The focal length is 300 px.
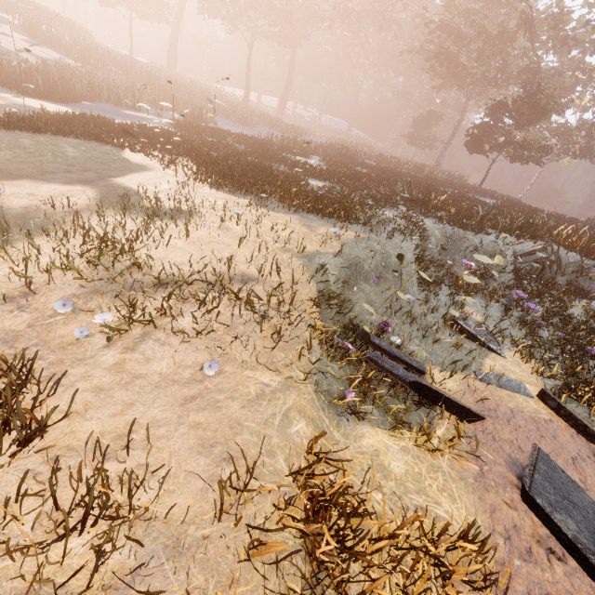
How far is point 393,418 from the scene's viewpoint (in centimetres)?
436

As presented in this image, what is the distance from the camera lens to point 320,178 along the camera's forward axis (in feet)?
46.6

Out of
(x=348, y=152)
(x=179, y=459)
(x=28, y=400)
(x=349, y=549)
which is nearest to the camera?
(x=349, y=549)

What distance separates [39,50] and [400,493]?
121 ft

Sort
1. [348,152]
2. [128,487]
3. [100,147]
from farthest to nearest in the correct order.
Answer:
[348,152], [100,147], [128,487]

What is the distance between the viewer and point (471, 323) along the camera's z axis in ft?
23.8

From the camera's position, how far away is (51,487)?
2.22m

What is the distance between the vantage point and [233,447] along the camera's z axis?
10.2 feet

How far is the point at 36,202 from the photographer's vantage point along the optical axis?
6.42 metres

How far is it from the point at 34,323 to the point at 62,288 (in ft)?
1.94

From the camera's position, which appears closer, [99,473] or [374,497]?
[99,473]

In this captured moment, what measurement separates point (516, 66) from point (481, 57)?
12351mm

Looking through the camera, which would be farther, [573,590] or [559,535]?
[559,535]

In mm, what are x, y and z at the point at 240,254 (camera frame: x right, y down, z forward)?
(-1117, -845, 5812)

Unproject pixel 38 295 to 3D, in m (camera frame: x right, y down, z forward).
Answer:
(-3.58, -0.03, 4.11)

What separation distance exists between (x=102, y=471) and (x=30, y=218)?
5.77m

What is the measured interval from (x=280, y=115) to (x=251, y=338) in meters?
57.0

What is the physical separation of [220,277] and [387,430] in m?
3.53

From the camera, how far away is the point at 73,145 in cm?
932

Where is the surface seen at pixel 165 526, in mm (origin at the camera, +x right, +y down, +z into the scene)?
(-1077, 1876, 2436)

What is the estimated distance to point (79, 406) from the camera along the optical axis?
10.7 ft

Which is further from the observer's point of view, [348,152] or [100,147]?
[348,152]

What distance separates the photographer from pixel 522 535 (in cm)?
338
